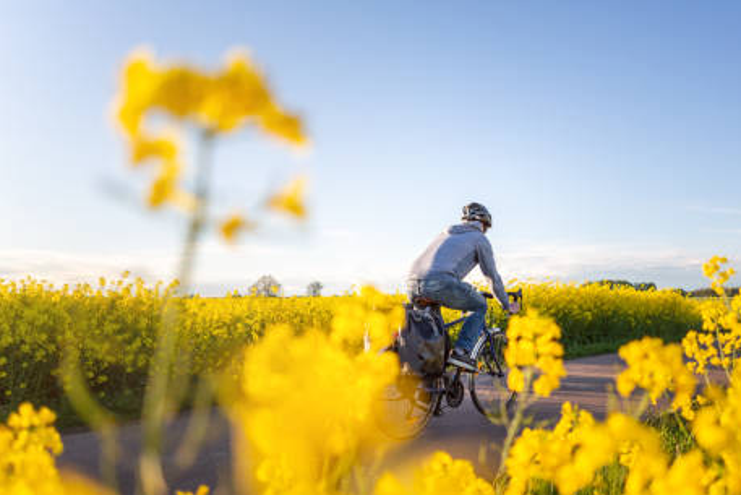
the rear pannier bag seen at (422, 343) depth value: 492 cm.
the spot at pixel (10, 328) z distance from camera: 602 cm.
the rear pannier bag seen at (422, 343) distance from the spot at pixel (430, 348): 7 cm.
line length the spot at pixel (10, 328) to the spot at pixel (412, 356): 351 cm.
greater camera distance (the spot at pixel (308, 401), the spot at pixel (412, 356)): The spot at pixel (412, 356).
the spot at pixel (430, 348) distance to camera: 495 cm.
